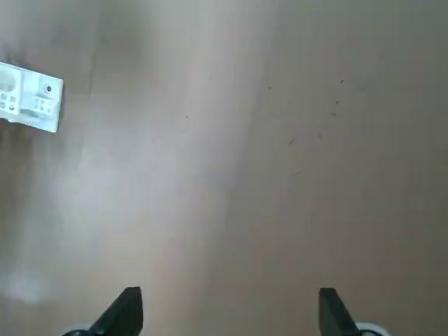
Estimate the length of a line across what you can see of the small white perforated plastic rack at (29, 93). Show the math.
True size ≈ 9.7 cm
Edges: (22, 123), (34, 72)
Size in pixels = sqrt((34 - 22)^2 + (123 - 72)^2) = 52 px
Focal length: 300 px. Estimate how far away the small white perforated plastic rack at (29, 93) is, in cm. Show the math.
Depth = focal length * true size / size in pixels = 300 * 9.7 / 52 = 56.0 cm
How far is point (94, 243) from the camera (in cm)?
60.9
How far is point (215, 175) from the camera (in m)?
0.56
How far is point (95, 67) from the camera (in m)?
0.54
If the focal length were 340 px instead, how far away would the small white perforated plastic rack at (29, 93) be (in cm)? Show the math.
Depth = focal length * true size / size in pixels = 340 * 9.7 / 52 = 63.4 cm
